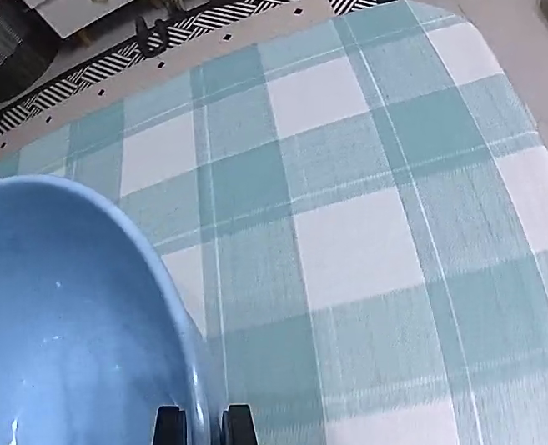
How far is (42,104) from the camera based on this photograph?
149.1cm

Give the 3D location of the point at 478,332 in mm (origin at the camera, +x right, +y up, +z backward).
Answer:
(124, -62, -285)

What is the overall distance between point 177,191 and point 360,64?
194 mm

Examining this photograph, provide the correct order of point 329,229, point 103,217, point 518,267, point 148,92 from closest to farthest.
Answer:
point 103,217 → point 518,267 → point 329,229 → point 148,92

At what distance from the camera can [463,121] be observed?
1.197ft

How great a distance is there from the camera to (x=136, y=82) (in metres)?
1.333

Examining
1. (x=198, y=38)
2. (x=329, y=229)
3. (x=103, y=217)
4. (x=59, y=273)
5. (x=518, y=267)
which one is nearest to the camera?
(x=103, y=217)

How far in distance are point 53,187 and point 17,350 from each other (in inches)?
3.22

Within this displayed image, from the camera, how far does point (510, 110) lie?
35.4cm

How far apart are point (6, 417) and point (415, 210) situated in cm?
27.7

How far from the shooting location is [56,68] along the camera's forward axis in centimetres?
157.4

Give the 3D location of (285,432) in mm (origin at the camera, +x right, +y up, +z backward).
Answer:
(9, -126, -293)

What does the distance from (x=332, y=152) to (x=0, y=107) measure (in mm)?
1622

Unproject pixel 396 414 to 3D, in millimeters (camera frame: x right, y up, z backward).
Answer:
(74, -108, -277)

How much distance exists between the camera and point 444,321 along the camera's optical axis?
29.6 centimetres

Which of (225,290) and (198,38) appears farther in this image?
(198,38)

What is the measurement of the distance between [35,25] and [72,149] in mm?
1320

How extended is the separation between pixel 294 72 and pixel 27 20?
4.762ft

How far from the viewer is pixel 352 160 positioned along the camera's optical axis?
14.99 inches

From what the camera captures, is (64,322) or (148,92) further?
(148,92)

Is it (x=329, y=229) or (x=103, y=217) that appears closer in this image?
(x=103, y=217)

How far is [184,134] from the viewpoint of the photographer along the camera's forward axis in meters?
0.460

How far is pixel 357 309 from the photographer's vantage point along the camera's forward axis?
0.319 metres
